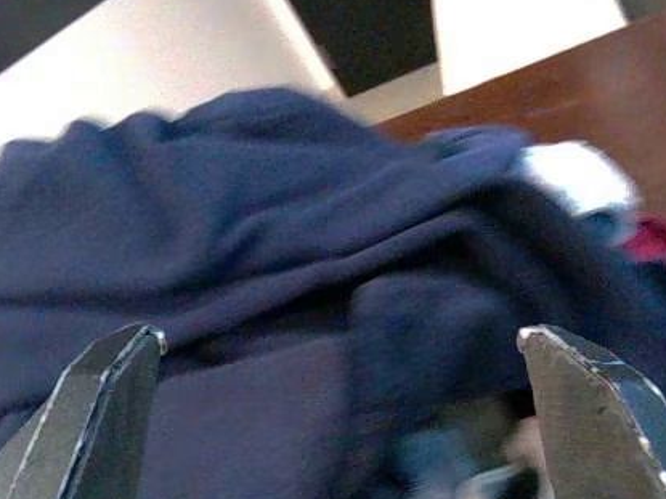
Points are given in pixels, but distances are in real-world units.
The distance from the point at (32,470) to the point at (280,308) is 12.0 cm.
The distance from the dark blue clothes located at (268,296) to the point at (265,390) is 2.9 cm.
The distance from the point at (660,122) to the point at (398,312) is 31.3 cm.
